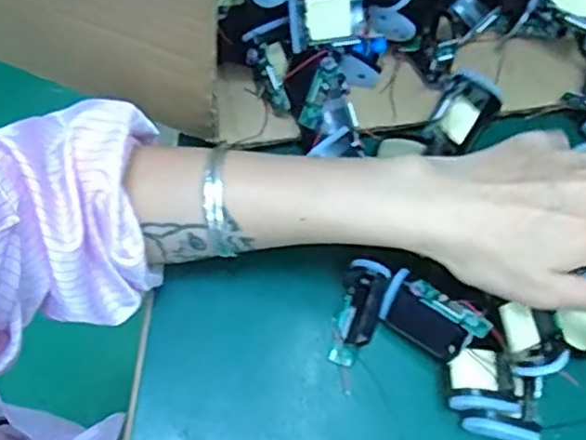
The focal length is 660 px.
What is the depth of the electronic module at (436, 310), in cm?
36.2
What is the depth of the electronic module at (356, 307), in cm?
36.7
